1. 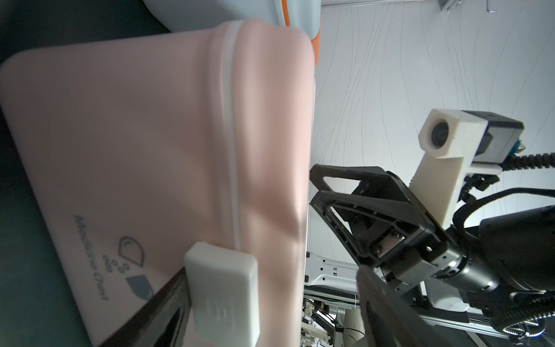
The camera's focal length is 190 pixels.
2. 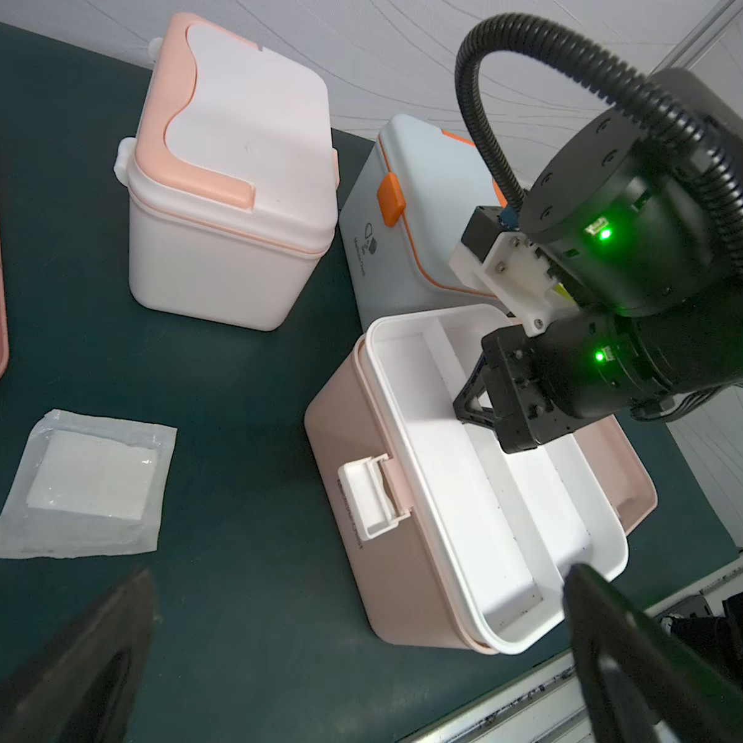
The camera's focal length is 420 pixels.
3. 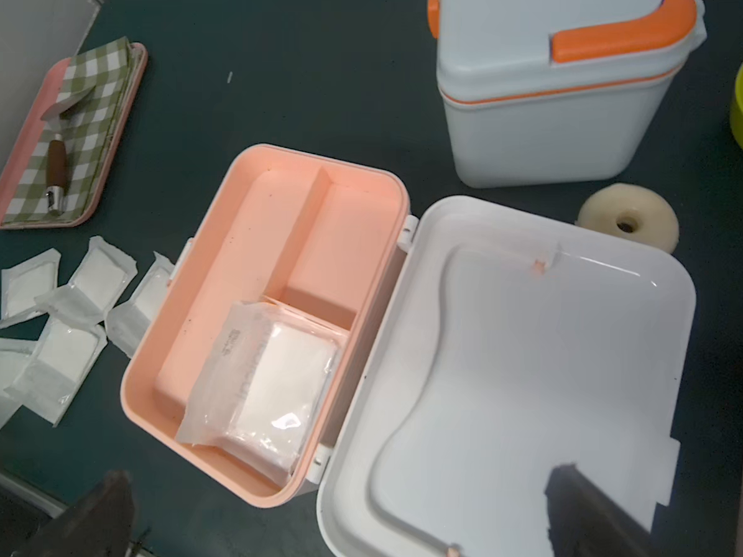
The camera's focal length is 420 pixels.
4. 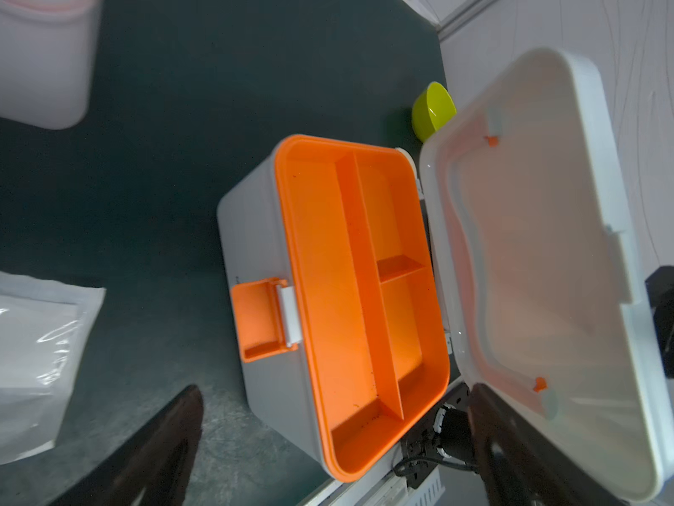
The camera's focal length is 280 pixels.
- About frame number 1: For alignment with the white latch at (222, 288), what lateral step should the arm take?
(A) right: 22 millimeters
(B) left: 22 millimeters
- B
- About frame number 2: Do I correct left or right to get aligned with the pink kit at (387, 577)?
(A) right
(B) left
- A
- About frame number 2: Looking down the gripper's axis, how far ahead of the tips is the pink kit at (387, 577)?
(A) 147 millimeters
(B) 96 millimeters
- A
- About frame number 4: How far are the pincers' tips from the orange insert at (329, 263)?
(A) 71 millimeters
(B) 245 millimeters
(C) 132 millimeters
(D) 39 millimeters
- C
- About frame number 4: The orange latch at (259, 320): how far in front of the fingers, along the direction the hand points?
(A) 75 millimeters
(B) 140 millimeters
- A
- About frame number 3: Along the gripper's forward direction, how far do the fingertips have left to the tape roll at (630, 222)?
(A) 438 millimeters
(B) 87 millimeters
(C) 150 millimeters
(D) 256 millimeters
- D
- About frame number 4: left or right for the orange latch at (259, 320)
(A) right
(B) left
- B
